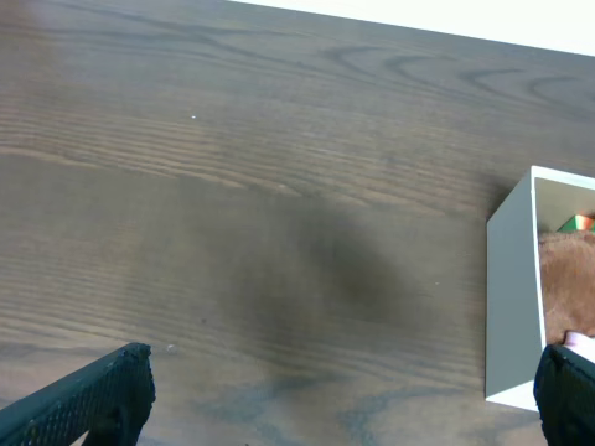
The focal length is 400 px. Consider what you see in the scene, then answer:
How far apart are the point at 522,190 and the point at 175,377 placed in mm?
341

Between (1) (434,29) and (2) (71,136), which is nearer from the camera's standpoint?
(2) (71,136)

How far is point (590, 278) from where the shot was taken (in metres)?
0.288

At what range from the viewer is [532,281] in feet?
0.932

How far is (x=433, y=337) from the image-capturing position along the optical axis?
0.361 m

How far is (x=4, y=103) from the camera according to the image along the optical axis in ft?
1.667

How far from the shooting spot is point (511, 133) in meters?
0.498

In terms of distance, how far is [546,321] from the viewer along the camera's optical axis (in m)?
0.301

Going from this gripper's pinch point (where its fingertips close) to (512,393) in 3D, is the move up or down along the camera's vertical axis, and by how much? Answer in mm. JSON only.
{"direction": "down", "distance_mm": 100}

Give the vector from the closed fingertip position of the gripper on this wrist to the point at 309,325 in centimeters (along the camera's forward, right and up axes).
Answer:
(27.3, 0.3, -5.9)

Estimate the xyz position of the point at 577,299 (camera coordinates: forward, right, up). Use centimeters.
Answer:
(29.0, 21.7, -5.9)

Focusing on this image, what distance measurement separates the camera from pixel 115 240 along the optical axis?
0.412m

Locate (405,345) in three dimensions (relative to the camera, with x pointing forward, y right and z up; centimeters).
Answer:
(35.8, 9.9, -11.1)

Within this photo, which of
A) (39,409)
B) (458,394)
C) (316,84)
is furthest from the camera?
(316,84)

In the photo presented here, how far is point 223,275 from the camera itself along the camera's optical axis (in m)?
0.393

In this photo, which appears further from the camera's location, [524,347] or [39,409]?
[524,347]

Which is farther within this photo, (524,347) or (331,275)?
(331,275)

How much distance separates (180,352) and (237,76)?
0.359m

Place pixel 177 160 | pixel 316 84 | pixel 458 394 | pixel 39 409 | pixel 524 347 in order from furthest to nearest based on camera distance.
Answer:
pixel 316 84 → pixel 177 160 → pixel 458 394 → pixel 524 347 → pixel 39 409

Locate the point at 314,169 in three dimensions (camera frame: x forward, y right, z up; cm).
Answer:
(46.1, 2.0, 6.2)

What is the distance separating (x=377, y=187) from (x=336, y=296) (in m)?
0.140

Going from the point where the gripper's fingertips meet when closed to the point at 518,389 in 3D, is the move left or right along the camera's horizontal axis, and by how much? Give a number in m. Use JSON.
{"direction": "right", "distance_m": 0.158}

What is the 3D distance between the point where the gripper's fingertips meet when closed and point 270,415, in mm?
267

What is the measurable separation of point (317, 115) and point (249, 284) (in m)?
0.237

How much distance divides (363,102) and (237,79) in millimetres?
168

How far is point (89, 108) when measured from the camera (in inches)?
19.98

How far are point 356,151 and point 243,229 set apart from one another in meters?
0.165
